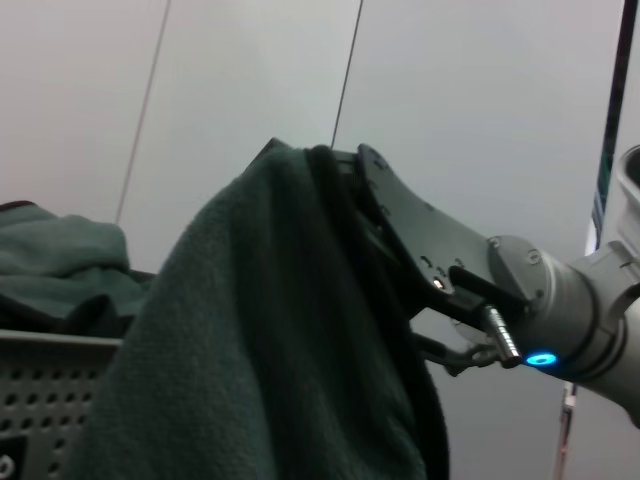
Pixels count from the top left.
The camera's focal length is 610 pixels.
what is distance of the cloth at (60,260) to the camera

37.5 cm

Estimate depth: the spot at (474,95).

91.1 cm

So how far away from us is the spot at (582,161) in this picture?

84.2 cm

Which is farther out, the spot at (60,379) or the spot at (509,27)?

the spot at (509,27)

Camera distance of the spot at (453,148)?

91.0 cm

What depth does the camera see the spot at (394,125) at?

95.0 cm

Estimate how far the cloth at (60,260) lies from the spot at (474,95) in the physical scene.

70.4 cm

Please compute the straight-line distance between the spot at (60,379) and the spot at (384,130).

76.1 cm

